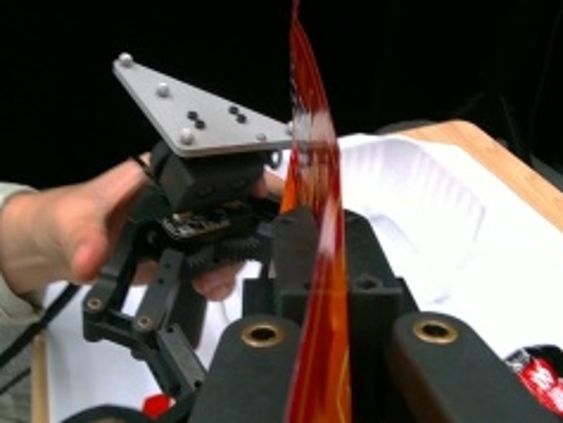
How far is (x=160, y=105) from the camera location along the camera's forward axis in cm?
22.1

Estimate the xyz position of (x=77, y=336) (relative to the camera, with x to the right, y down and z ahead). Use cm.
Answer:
(-17.1, 10.4, 42.7)

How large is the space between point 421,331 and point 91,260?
19.9 cm

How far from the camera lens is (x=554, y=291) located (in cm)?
47.5

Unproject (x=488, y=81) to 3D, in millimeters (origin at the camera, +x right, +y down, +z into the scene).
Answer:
(646, -405, 1622)

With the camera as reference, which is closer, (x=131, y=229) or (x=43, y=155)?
(x=131, y=229)

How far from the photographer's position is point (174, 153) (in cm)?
21.3

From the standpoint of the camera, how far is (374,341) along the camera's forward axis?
7.8 cm

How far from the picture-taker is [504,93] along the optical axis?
5.290ft

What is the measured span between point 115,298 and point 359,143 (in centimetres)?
33.1

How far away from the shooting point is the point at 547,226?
545 millimetres

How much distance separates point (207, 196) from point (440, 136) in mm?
533

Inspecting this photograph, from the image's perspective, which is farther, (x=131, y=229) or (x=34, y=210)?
(x=34, y=210)

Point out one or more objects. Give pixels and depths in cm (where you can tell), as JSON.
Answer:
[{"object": "tray", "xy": [416, 193], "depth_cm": 51.7}, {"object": "thin orange film", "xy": [317, 165]}]

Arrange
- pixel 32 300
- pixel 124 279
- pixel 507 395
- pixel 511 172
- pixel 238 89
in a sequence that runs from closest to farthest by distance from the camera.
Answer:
pixel 507 395, pixel 124 279, pixel 32 300, pixel 511 172, pixel 238 89

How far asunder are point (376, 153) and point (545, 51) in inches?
48.47

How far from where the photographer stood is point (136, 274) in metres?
0.240

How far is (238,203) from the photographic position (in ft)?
0.864
